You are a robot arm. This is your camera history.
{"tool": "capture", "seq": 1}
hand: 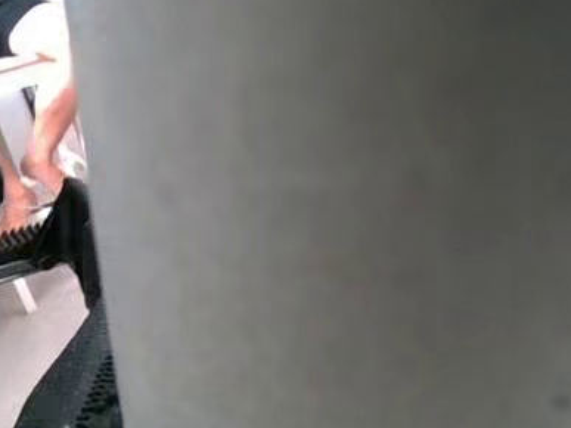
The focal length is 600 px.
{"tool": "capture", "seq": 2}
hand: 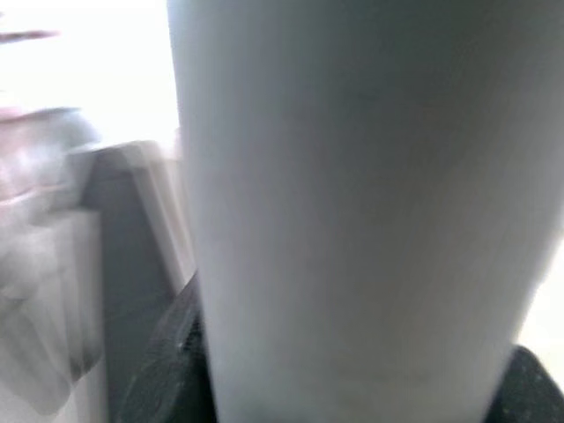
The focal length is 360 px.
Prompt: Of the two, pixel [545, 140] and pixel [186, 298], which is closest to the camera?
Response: Pixel [545, 140]

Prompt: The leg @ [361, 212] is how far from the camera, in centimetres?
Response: 4.5 centimetres

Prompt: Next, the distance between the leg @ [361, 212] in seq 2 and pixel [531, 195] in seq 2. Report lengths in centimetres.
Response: 2.3 centimetres

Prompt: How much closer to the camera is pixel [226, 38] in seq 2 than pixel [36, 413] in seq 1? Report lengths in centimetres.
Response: 2.2 centimetres

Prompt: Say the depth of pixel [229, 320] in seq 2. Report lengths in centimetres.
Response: 6.1 centimetres

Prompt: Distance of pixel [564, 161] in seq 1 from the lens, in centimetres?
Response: 4.6 centimetres

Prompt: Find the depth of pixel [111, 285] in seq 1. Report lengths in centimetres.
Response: 6.0 centimetres

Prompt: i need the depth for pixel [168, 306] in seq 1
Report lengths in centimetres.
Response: 5.5 centimetres

